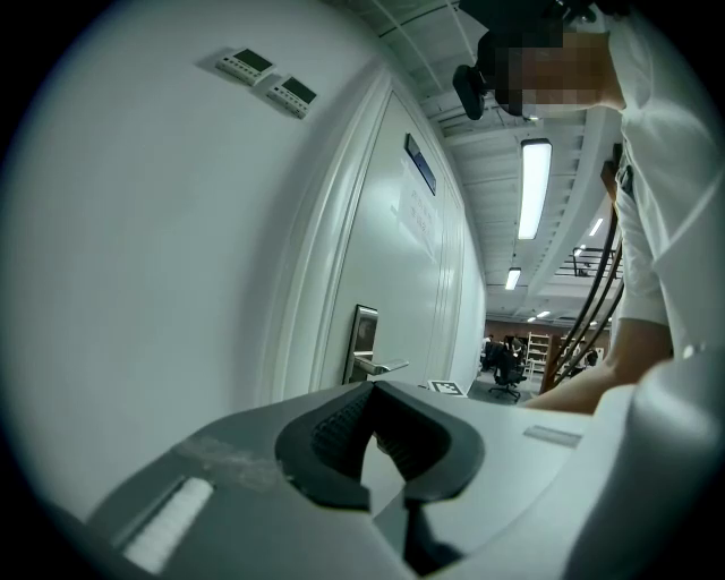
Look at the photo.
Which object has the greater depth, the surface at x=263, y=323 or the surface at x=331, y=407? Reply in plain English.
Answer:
That's the surface at x=263, y=323.
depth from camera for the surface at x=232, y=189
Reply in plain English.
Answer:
That's 6.8 inches.
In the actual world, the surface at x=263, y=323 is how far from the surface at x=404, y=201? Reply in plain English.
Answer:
They're about 20.7 inches apart.
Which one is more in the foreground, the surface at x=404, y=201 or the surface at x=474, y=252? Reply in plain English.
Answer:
the surface at x=404, y=201
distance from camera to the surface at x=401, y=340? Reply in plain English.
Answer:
21.0 inches from the camera.
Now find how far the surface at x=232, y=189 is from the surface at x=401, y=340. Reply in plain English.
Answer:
The distance is about 21.6 inches.
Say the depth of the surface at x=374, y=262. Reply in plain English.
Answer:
The camera is 16.1 inches from the surface at x=374, y=262.
